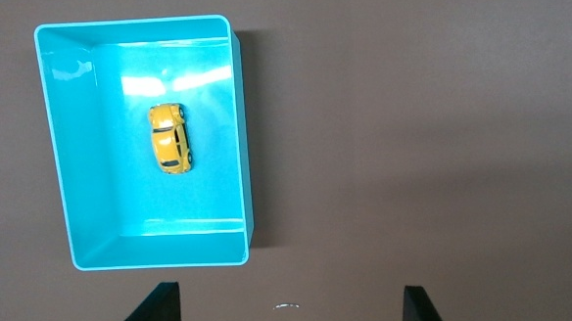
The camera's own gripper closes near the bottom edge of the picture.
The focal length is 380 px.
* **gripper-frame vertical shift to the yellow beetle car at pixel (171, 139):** up: 63 mm
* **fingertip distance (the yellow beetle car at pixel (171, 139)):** 442 mm
